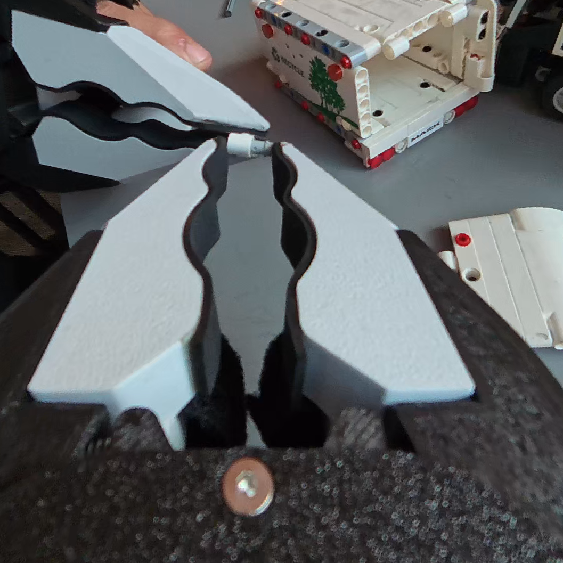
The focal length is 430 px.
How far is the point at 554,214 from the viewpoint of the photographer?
182mm

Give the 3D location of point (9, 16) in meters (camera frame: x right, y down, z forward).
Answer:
(-0.100, -0.097, 0.134)

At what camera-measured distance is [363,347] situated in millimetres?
75

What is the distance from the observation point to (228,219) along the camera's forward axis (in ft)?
0.726

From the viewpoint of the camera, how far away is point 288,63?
0.223 meters

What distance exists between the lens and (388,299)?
82 millimetres

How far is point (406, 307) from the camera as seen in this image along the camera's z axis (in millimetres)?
81

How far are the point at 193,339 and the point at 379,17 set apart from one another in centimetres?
17.7

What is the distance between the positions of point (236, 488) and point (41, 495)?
22 mm

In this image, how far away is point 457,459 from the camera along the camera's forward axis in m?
0.063

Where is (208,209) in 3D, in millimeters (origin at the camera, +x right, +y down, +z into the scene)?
(-18, -18, 101)

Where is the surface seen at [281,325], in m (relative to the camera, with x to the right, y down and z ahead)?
(-0.001, 0.016, 0.193)

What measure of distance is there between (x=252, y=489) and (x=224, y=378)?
0.422 ft

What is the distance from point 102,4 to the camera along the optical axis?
152 mm

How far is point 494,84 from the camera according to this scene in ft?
0.759
